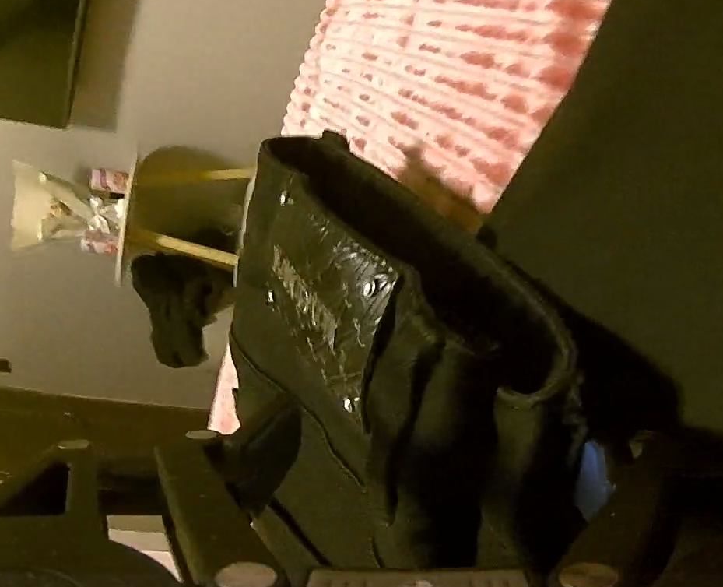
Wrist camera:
Point (377, 93) vs point (545, 56): how much deeper into the scene is the first?
a. 24.3 cm
b. 13.6 cm
b
point (221, 512) further from lens than point (679, 203)
a. Yes
b. No
b
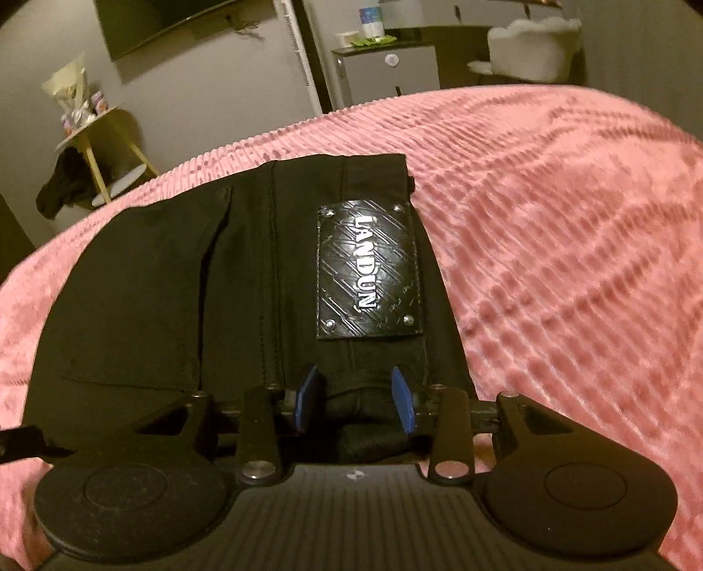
Point (277, 54) vs point (590, 109): how much deeper into the scene is the first?
a. 219.6 cm
b. 100.5 cm
b
point (601, 355) further from lens than point (105, 148)
a. No
b. Yes
a
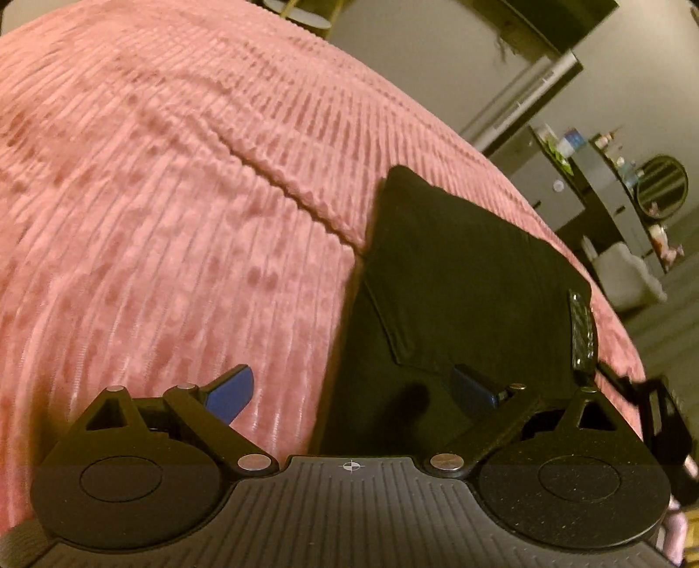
Point (625, 256) vs point (234, 261): how much deeper into the scene is the first?
a. 442.0 cm
b. 205.9 cm
c. 948.7 cm
d. 95.9 cm
d
point (545, 404) further from lens than point (191, 99)
a. Yes
b. No
b
